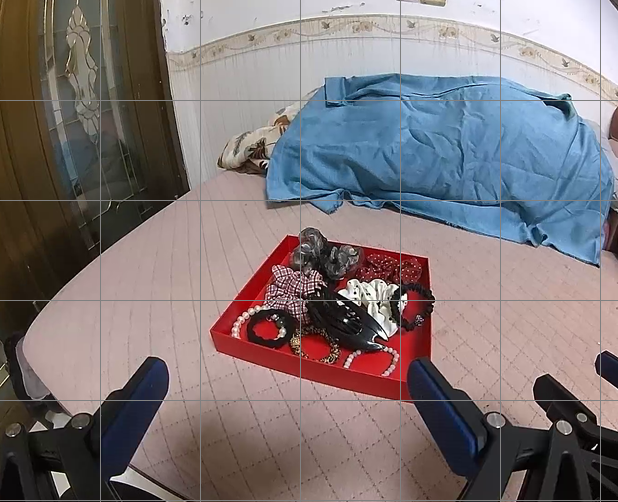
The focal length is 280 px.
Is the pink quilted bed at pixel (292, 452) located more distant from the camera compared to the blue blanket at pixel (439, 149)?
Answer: No
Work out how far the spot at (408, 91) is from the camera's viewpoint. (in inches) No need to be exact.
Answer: 30 inches
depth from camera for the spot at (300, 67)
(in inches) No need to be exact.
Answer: 35 inches
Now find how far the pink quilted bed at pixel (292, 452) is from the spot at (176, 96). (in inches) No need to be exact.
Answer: 52 inches
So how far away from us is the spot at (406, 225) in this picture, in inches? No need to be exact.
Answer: 23 inches
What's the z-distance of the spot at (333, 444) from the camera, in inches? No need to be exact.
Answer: 8 inches
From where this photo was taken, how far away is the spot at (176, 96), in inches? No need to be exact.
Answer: 40 inches
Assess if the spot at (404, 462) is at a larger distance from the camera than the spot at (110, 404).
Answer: Yes
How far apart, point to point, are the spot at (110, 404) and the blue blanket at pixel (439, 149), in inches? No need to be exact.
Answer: 28 inches
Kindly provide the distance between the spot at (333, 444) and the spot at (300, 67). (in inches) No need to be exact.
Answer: 43 inches
